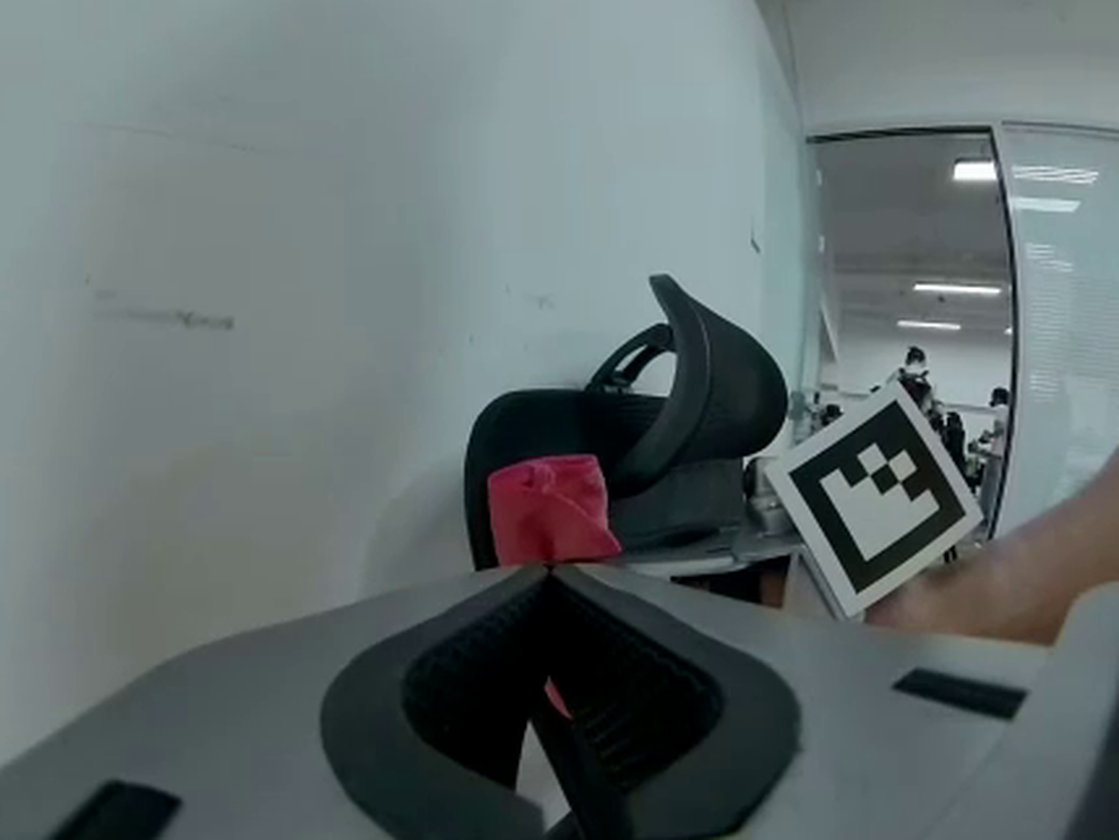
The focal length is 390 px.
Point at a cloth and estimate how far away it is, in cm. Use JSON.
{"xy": [549, 510], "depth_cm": 19.1}
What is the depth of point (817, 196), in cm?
154.0
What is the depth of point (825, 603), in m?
0.11
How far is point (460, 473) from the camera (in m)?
0.31
